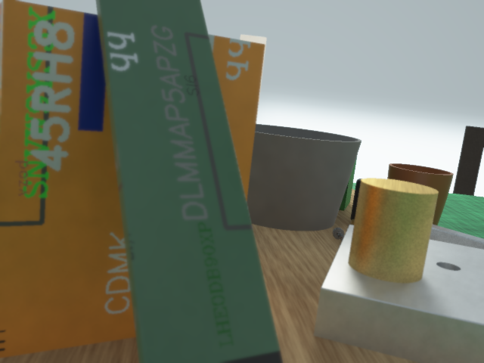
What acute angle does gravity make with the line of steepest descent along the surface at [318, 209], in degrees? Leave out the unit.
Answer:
10
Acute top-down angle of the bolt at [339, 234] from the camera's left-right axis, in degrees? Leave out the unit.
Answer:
86
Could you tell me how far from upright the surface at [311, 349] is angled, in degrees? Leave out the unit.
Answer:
90
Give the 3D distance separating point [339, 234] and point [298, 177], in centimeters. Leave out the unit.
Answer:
5.8
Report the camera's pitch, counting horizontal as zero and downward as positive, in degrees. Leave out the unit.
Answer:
10
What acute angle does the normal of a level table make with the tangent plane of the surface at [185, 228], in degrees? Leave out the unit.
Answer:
38
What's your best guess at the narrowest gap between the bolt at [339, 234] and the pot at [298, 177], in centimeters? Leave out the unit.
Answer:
1.9
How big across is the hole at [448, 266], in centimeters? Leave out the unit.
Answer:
1.4
